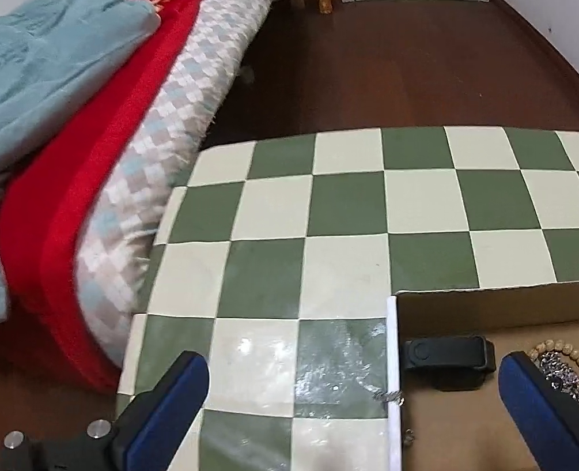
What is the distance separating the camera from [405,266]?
0.288m

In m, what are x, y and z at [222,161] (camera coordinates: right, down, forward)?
(-0.084, -0.091, 0.424)

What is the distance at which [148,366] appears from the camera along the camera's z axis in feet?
0.953

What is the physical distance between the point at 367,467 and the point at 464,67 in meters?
1.464

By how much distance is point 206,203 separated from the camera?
1.268ft

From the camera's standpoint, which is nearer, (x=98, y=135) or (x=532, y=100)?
(x=98, y=135)

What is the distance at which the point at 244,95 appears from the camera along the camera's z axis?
1351 mm

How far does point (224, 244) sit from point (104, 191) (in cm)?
19.6

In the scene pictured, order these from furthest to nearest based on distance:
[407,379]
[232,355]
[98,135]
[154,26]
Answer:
[154,26], [98,135], [232,355], [407,379]

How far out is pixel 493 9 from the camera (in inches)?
61.50

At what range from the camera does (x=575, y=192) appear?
0.284 metres

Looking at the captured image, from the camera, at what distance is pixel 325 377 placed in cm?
25.2

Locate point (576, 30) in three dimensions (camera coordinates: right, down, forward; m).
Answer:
(1.089, -0.862, 0.881)

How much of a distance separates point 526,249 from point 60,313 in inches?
19.85

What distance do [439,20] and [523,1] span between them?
19.53 inches

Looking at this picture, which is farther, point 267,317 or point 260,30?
point 260,30

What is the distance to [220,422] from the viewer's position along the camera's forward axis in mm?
249

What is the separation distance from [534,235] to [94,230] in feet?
1.546

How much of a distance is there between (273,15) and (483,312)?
2231 mm

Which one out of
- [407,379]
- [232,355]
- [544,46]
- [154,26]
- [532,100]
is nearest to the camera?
[407,379]

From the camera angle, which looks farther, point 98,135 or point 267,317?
point 98,135

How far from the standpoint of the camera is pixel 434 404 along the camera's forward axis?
21.7 centimetres

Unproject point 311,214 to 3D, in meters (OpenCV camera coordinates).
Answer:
(0.022, -0.020, 0.343)
